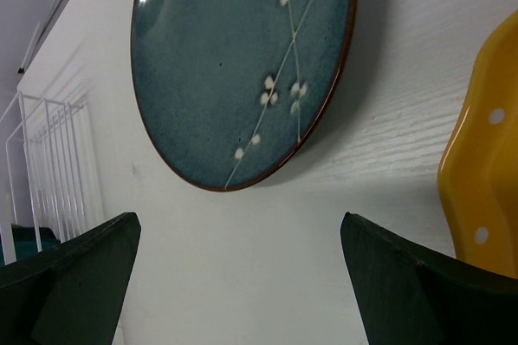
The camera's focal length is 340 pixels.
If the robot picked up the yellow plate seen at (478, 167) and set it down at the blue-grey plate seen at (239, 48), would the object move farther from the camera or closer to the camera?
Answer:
Farther
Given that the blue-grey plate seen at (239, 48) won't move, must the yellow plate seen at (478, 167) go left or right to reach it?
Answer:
Left
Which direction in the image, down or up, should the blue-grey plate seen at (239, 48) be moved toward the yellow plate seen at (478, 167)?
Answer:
Down
